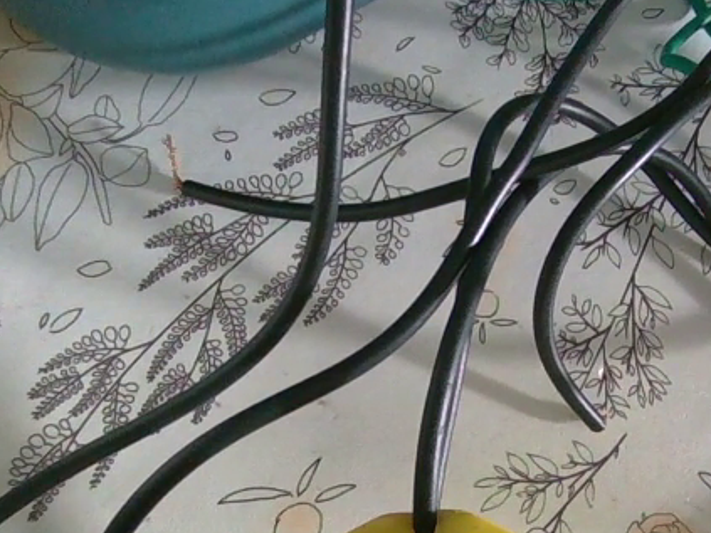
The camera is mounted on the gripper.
What distance separates point (535,58) from the camera, in inches? Just the number.
Answer: 5.5
Is point (27,508) less than 2 inches away from where the picture was taken? Return a boolean.
Answer: false
Estimate how far from the lens point (19,0) is. Give it in inches. Just the number.
Answer: 4.8
How far away does point (654,217) sit from the point where this was shot, in inches? Just the number.
Answer: 5.1
Say the depth of point (274,27). Give it in inches. Just the number.
Answer: 4.9
Point (311,185) — depth, in inches? Just the number.
Answer: 5.0
Tell me the distance from the camera to point (373,5). Give it in inches. Just the number.
Answer: 5.6
